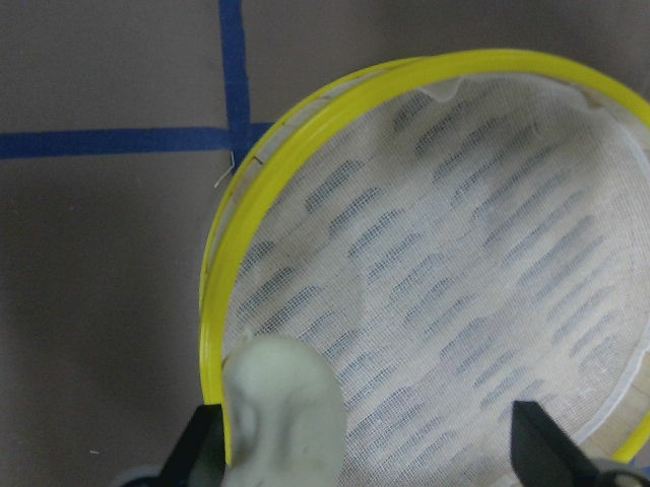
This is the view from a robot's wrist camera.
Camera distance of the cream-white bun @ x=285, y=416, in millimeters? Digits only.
172
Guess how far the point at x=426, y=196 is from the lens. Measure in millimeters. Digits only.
207
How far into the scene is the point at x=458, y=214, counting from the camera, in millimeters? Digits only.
213
